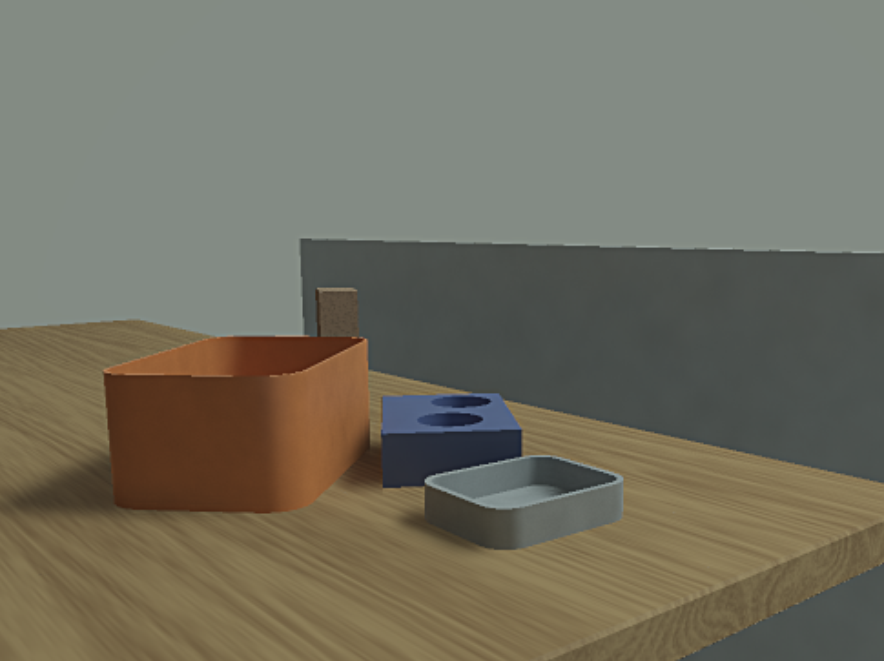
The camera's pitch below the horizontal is 7°.
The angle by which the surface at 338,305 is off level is 90°.
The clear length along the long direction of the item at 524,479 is 9.2 cm.
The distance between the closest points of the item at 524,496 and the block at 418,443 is 1.7 cm.
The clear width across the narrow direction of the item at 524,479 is 7.3 cm.
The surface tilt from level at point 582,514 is 90°.
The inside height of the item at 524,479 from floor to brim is 1.9 cm.
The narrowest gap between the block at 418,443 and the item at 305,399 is 1.0 cm.
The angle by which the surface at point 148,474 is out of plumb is 0°.
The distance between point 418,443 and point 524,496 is 8.0 cm.
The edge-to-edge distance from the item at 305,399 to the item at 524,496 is 7.7 cm.
